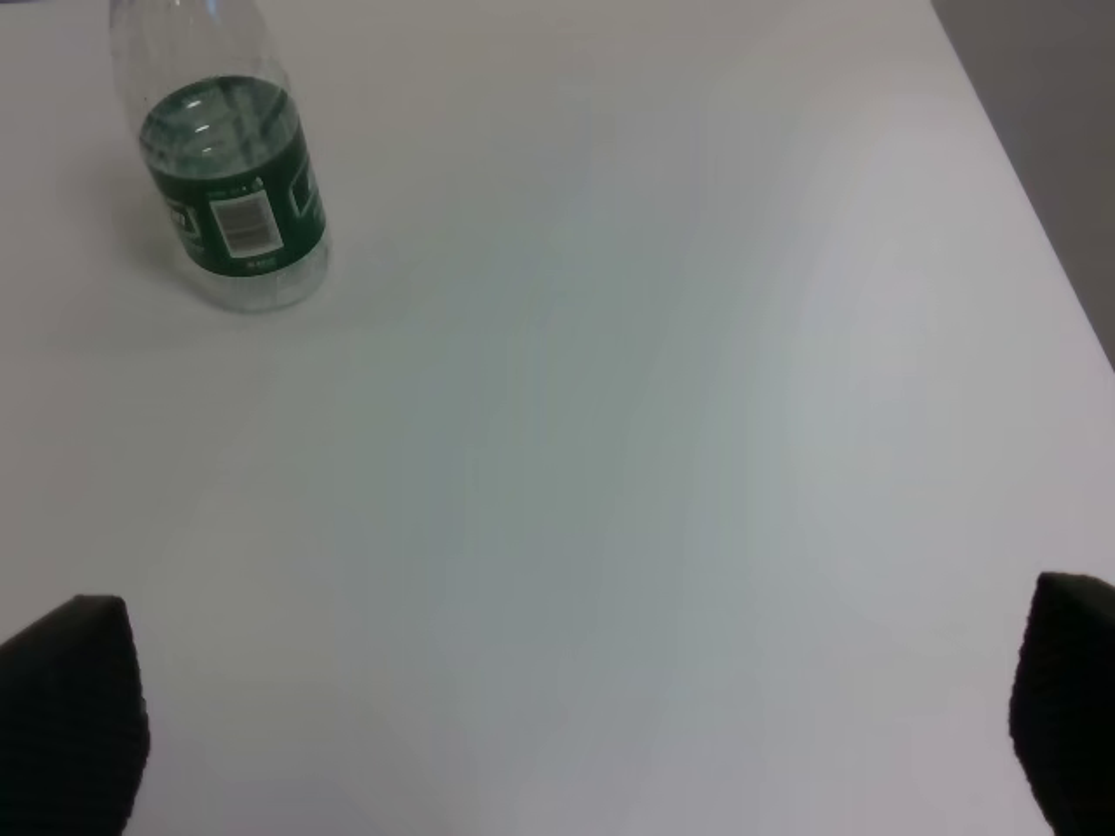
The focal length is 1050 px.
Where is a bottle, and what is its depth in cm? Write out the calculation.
Location: (202, 87)
Edge pixels: (149, 170), (298, 120)
Size in pixels = √((298 − 149)² + (170 − 120)²) = 157 px
True size ≈ 5.7 cm
Depth = focal length × true size / size in pixels = 1050 × 5.7 / 157 = 38.1 cm
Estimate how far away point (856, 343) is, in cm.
42.8
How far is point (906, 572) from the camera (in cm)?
36.5
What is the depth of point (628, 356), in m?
0.426
